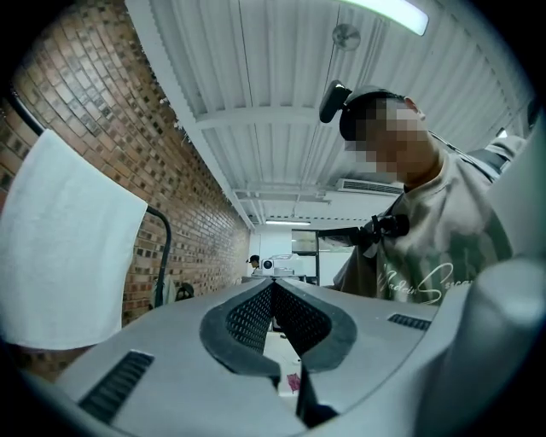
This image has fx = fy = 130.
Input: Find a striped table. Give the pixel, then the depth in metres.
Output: I don't see the striped table anywhere in the frame.
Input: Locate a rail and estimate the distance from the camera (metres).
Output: (167, 242), 0.49 m
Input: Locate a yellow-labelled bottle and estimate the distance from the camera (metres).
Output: I don't see any yellow-labelled bottle in this image.
